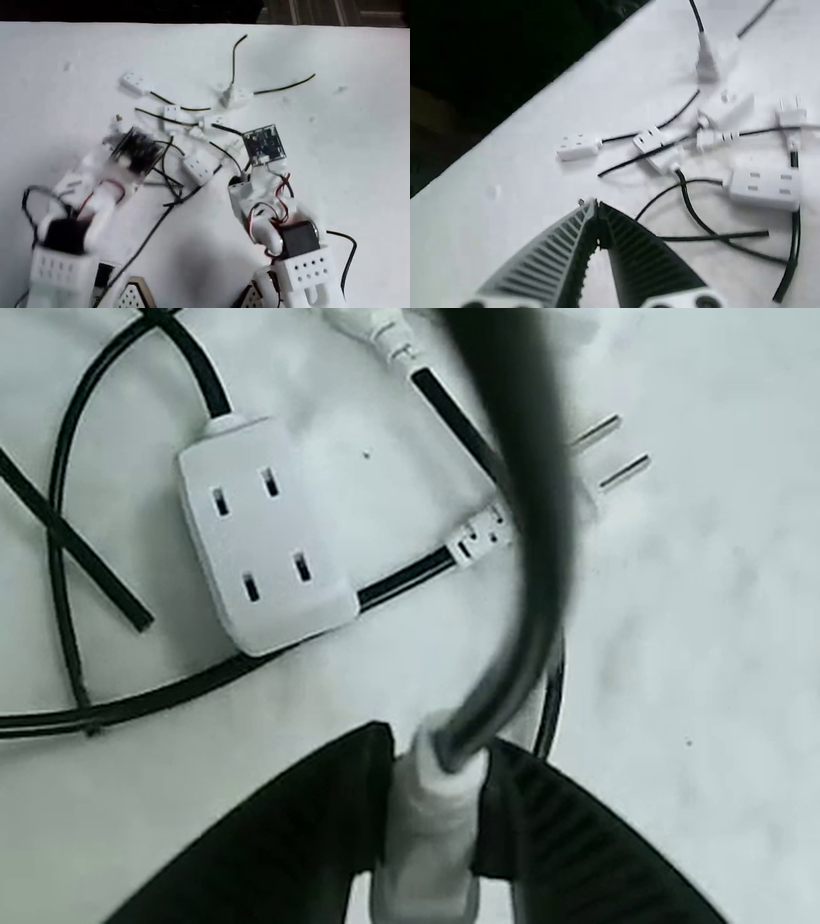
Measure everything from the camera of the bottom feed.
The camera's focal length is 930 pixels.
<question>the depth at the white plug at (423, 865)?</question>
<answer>0.126m.</answer>
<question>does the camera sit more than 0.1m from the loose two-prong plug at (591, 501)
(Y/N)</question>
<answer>Y.</answer>
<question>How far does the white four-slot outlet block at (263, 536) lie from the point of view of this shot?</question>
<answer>0.211m.</answer>
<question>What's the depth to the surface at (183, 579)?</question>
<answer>0.229m.</answer>
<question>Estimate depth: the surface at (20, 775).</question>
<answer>0.219m.</answer>
